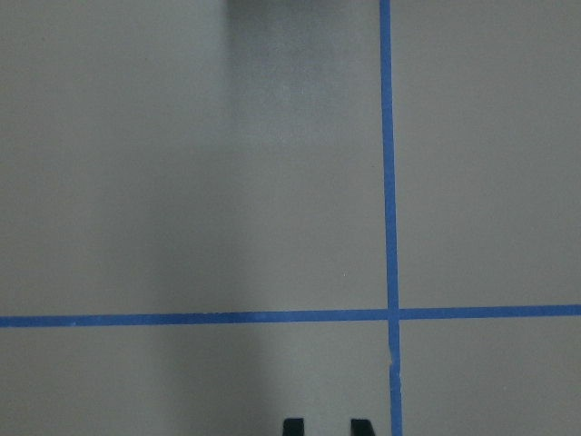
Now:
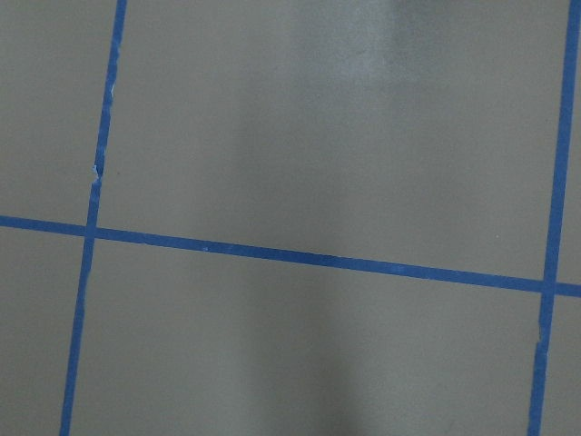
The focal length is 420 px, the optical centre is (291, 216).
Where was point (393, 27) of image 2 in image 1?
[231, 94]
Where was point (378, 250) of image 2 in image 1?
[241, 301]
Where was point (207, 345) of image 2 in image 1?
[86, 419]
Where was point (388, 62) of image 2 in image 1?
[230, 126]
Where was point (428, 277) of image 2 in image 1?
[289, 320]
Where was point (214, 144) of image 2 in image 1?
[71, 219]
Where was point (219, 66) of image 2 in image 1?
[68, 142]
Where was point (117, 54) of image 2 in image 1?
out of view
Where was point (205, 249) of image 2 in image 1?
[73, 324]
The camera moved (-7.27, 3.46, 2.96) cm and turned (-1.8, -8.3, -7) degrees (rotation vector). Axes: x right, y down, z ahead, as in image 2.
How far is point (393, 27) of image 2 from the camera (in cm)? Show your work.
In image 1: (231, 94)
Lens distortion: small
Corrected for the turn = (231, 94) rotated by (1.8, 8.3, 7) degrees = (308, 78)
Shift in x = 308 - 393 = -85 px
Pixels from centre = 308 - 291 = 17 px
Depth = (focal length · move right - pixels from centre · move ahead) / shift = (420 · (-7.27) - 17 · 2.96) / (-85) = (-3053.4 - 50.32) / (-85) = -3103.72 / (-85) = 36.5 cm
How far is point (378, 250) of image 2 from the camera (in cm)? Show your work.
In image 1: (241, 301)
Lens distortion: small
Corrected for the turn = (241, 301) rotated by (1.8, 8.3, 7) degrees = (293, 284)
Shift in x = 293 - 378 = -85 px
Pixels from centre = 293 - 291 = 2 px
Depth = (focal length · move right - pixels from centre · move ahead) / shift = (420 · (-7.27) - 2 · 2.96) / (-85) = (-3053.4 - 5.92) / (-85) = -3059.32 / (-85) = 36.0 cm
